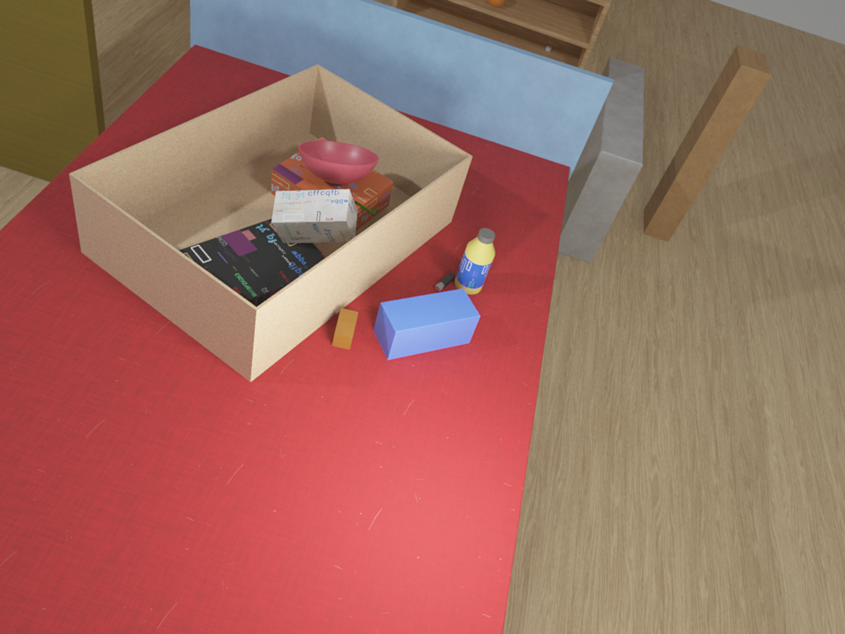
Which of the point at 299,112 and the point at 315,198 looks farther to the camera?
the point at 299,112

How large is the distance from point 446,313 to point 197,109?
79.6cm

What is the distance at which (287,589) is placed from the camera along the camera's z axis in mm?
963

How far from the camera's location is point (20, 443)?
101.7cm

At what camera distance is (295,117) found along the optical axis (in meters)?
1.579

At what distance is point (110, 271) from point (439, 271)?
600mm

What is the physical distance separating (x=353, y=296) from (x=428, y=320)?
0.169 m

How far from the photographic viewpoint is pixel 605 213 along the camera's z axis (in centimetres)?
266.1

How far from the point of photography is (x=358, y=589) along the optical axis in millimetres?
984

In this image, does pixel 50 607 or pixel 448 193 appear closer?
pixel 50 607

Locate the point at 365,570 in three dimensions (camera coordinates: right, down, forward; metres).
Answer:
(-0.079, 0.347, 1.004)

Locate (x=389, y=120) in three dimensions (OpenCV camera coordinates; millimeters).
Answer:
(-69, -404, 1508)

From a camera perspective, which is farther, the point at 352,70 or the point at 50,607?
the point at 352,70

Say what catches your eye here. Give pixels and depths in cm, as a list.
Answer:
- bowl (337, 156): 147.6 cm
- box (425, 323): 123.8 cm

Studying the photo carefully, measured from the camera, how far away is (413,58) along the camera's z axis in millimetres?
1709

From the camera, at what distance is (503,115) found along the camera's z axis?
1.756 m

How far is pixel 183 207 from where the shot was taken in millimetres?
1403

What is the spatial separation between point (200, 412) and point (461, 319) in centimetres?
45.6
